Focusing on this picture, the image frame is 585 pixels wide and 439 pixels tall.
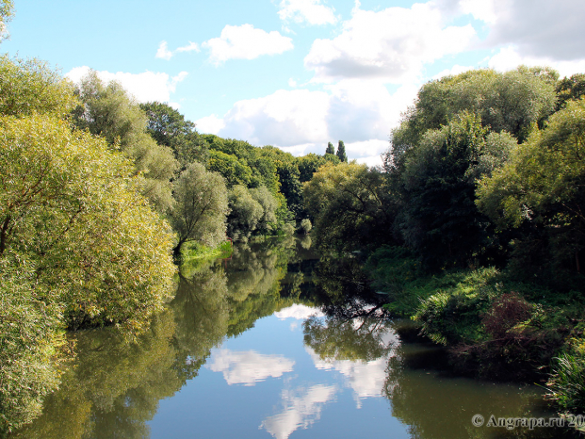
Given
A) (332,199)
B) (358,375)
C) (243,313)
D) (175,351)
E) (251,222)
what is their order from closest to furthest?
1. (358,375)
2. (175,351)
3. (243,313)
4. (332,199)
5. (251,222)

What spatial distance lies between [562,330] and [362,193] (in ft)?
75.7

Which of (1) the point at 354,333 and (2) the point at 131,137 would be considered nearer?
(1) the point at 354,333

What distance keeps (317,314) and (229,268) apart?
16462 mm

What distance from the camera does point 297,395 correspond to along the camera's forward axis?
36.9 ft

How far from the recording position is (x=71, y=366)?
12995 mm

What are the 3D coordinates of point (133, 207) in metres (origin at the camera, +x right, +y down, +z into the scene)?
(-4.80, -0.35, 12.03)

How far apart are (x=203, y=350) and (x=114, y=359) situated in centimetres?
313

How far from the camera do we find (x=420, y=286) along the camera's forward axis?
790 inches

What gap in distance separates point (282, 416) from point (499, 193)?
36.2 ft

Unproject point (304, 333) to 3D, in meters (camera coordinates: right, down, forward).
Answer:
(0.52, 4.91, 17.46)

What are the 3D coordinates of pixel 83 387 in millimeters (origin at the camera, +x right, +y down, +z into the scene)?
(-6167, 4957, 11724)

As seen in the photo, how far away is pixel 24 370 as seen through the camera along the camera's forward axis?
7816mm

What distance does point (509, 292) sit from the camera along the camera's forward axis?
1398 centimetres

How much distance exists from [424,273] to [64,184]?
18073 millimetres

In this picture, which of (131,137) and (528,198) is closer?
(528,198)

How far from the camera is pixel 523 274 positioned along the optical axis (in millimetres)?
15250

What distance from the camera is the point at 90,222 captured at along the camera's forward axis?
386 inches

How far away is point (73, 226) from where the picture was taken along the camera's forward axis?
9651 millimetres

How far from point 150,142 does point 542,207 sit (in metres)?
23.4

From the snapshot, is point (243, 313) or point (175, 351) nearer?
point (175, 351)

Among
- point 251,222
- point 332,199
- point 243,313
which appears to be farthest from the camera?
point 251,222

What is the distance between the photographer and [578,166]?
1256 centimetres
